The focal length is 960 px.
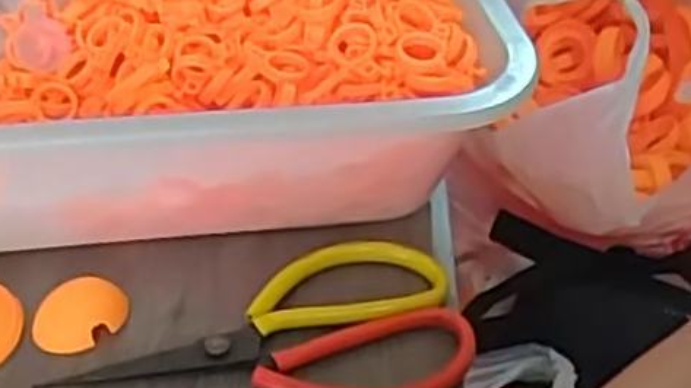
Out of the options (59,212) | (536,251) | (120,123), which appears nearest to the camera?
(120,123)

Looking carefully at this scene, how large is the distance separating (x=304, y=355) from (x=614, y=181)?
328 millimetres

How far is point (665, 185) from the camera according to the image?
685 millimetres

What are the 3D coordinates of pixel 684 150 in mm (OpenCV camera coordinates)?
(258, -33, 737)

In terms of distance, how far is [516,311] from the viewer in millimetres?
658

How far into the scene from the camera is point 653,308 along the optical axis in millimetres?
665

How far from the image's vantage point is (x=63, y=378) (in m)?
0.380

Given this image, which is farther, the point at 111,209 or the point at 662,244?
the point at 662,244

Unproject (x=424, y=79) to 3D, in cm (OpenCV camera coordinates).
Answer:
(3.6, -5.3, 43.9)

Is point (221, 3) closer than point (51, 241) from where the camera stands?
No

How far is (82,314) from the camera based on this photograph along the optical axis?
403 mm

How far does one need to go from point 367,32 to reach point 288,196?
0.089m

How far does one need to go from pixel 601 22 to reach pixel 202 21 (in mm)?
457

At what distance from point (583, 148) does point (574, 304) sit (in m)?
0.106

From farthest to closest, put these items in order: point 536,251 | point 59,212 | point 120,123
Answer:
point 536,251, point 59,212, point 120,123

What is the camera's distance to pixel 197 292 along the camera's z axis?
1.431ft

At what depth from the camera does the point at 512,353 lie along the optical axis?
0.607m

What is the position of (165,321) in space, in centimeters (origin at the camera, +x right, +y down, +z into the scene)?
(-7.8, 5.5, 41.3)

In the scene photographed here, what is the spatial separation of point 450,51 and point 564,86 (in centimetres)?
39.9

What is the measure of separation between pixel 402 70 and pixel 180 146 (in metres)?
0.117

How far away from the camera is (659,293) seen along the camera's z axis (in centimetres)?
66.8

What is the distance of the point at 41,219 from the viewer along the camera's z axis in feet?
1.385

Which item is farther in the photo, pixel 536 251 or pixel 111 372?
pixel 536 251
